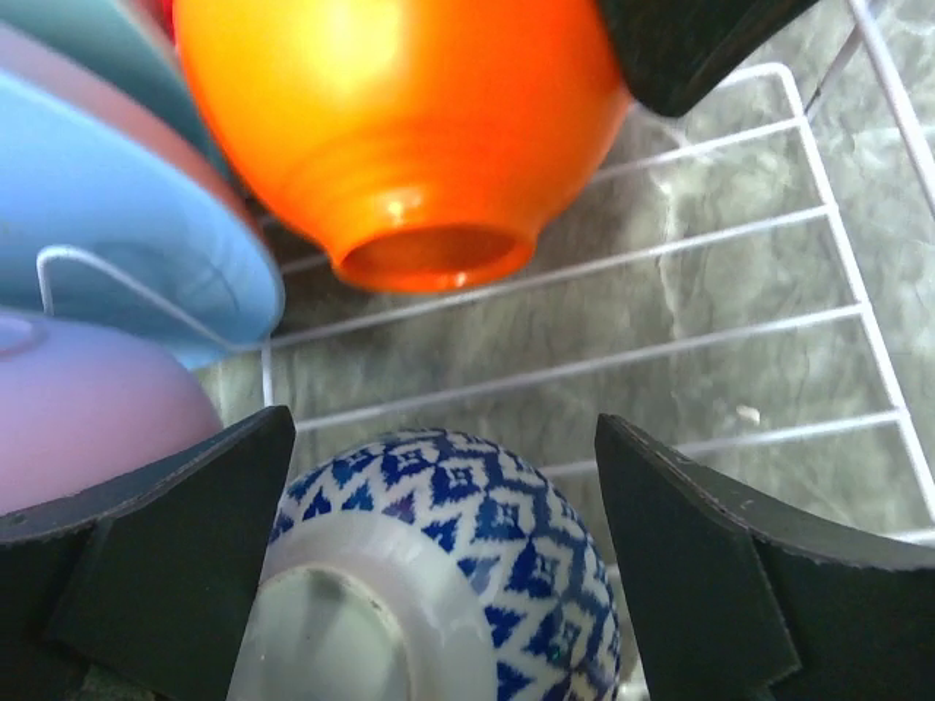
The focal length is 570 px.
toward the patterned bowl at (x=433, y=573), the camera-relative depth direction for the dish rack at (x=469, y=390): closer
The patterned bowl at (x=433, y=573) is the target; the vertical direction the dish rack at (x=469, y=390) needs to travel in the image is down.
